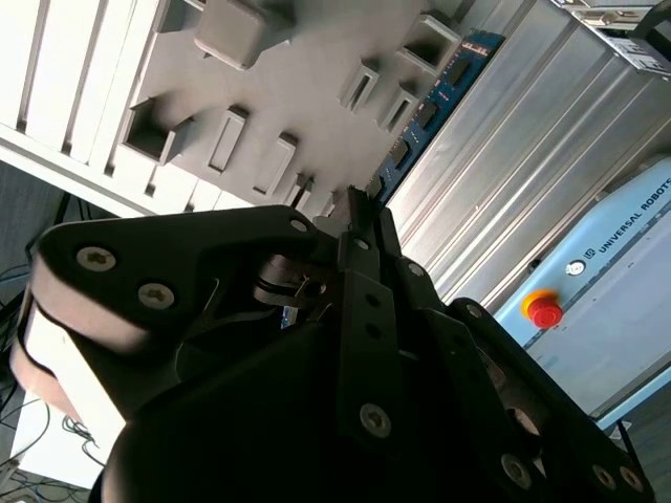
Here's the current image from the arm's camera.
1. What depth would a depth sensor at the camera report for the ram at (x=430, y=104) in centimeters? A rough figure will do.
15 centimeters
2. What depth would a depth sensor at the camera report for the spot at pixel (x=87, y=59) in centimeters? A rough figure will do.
33 centimeters
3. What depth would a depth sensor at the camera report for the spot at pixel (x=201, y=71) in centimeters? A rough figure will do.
33 centimeters
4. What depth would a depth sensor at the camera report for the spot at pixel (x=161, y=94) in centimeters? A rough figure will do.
34 centimeters
